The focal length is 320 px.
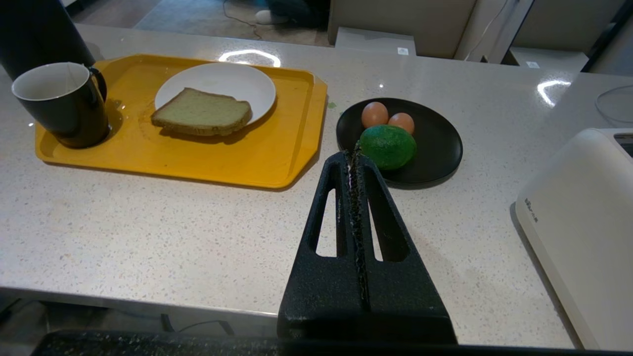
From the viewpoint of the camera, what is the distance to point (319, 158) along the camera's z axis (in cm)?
50.1

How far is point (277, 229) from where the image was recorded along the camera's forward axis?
1.368ft

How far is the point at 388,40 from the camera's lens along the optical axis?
1974 millimetres

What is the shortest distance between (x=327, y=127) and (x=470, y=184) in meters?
0.248

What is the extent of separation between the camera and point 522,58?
1996mm

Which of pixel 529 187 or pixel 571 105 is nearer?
pixel 529 187

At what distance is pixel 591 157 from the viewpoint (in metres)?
0.320

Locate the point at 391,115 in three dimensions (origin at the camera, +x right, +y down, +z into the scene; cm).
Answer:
(13.1, -11.5, 56.9)

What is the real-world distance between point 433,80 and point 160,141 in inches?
21.57

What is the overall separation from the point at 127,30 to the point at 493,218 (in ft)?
2.796

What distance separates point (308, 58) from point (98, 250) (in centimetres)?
53.7

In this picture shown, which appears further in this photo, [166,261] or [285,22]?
[285,22]

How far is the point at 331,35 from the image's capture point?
211.5 centimetres

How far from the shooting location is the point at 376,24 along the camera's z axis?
79.91 inches

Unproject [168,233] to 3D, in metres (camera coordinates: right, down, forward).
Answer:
(-0.193, 0.070, 0.405)

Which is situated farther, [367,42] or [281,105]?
[367,42]

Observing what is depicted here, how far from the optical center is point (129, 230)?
40.4 cm

